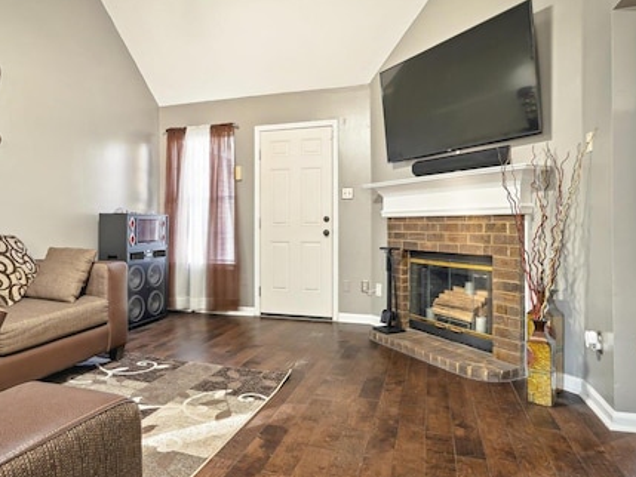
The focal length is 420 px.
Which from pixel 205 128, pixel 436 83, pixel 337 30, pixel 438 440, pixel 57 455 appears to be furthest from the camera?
pixel 205 128

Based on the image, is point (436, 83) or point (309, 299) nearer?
point (436, 83)

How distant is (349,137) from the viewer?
425 cm

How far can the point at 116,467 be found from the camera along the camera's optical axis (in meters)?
0.74

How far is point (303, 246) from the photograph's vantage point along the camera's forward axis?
438cm

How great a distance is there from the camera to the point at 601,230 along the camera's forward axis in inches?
87.1

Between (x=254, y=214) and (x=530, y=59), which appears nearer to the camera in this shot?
(x=530, y=59)

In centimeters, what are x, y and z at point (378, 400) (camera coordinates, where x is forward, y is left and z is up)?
(235, -33, -90)

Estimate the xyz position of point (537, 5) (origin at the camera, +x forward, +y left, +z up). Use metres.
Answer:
(2.62, -1.31, 1.41)

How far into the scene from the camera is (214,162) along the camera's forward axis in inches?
176

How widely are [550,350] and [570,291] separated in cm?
38

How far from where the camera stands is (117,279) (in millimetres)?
2925

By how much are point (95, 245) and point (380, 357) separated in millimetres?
2778

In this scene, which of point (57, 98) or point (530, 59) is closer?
point (530, 59)

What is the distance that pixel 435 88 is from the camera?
3210mm

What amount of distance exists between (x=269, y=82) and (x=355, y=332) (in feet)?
8.88

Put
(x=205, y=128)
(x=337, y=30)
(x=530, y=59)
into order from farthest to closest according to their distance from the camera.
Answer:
(x=205, y=128)
(x=337, y=30)
(x=530, y=59)

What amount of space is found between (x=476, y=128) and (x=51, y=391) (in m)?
2.86

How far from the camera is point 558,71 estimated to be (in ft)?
8.21

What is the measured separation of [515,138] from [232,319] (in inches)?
121

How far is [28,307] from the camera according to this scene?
2400 mm

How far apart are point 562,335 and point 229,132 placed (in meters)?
3.49

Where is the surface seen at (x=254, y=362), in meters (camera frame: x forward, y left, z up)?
(2.94, 0.46, -0.88)
